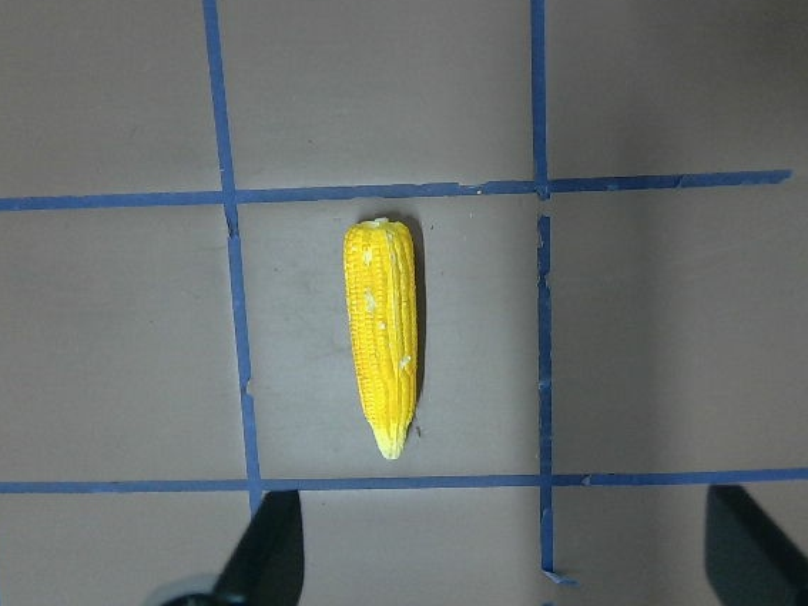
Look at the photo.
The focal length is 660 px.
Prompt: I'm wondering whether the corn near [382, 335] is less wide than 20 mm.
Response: no

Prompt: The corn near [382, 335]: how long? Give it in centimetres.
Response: Roughly 19 cm at its longest.

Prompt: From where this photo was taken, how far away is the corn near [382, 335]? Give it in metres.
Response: Somewhere near 0.47 m.

